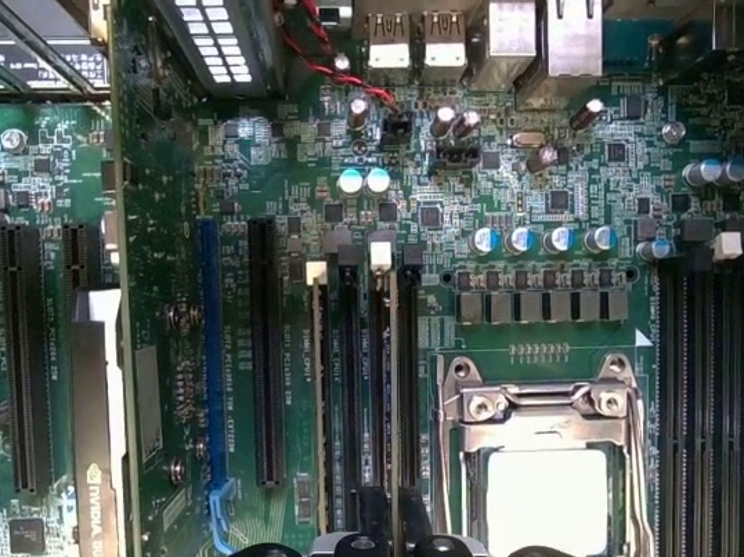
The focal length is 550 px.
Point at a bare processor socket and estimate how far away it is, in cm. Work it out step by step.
Pixel: (548, 502)
Opposite edges: (463, 470), (645, 467)
Span in pixels = sqrt((645 - 463)**2 + (470 - 467)**2) = 182 px
True span ~ 6.5 cm
Depth = focal length * true span / span in pixels = 550 * 6.5 / 182 = 19.6 cm
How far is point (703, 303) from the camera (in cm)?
19.0
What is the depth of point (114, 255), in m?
0.130
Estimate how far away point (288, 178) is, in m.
0.188
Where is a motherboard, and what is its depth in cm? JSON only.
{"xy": [530, 167], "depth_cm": 18.9}
